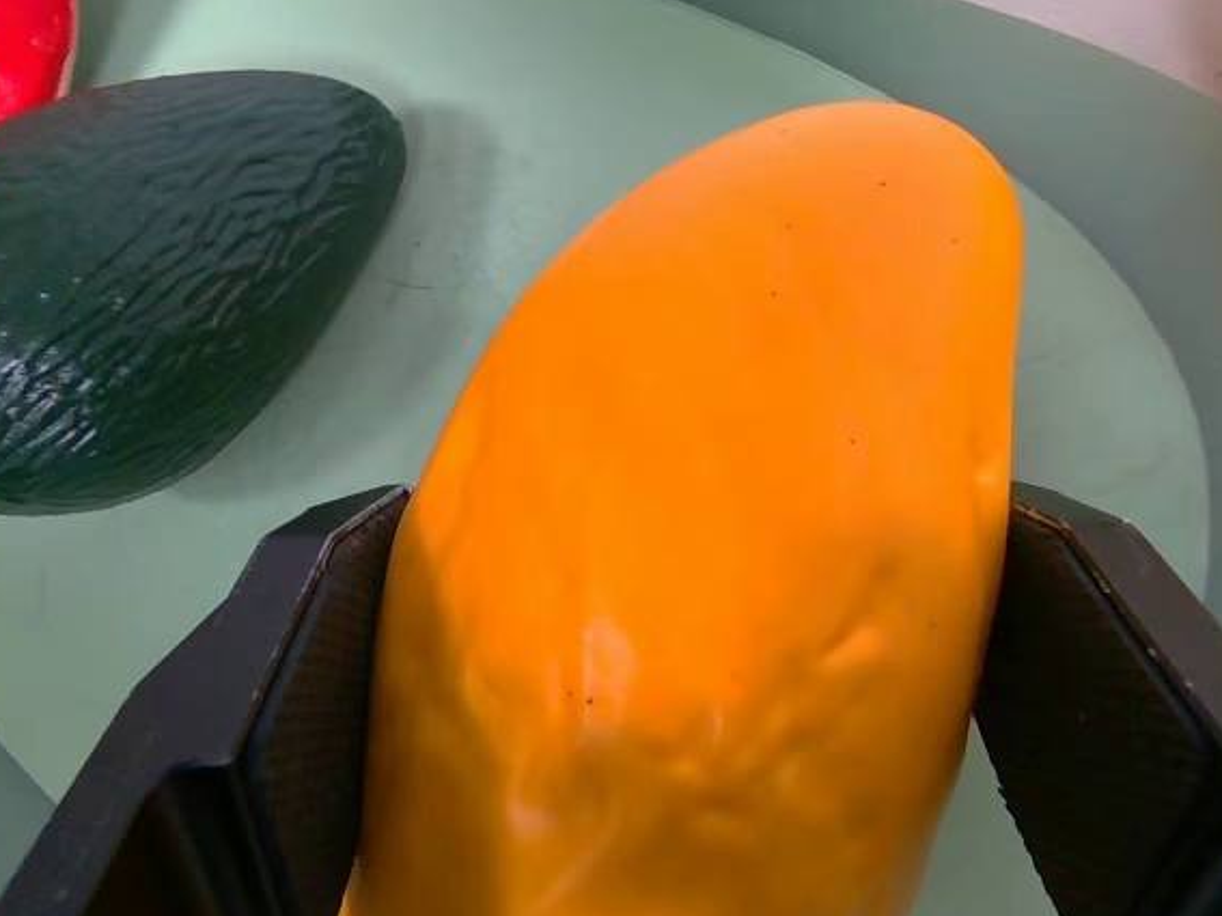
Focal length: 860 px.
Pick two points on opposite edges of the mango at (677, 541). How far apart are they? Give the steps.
Actual span ≈ 5.3 cm
Endpoints: (413, 500), (996, 592)
Span in pixels = √((996 − 413)² + (592 − 500)²) = 590 px
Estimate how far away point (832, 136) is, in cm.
8.3
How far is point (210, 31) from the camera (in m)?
0.165
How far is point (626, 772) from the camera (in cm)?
6.1
